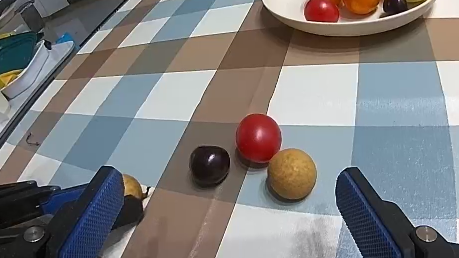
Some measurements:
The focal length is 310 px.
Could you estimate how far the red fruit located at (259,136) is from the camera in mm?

Around 180 mm.

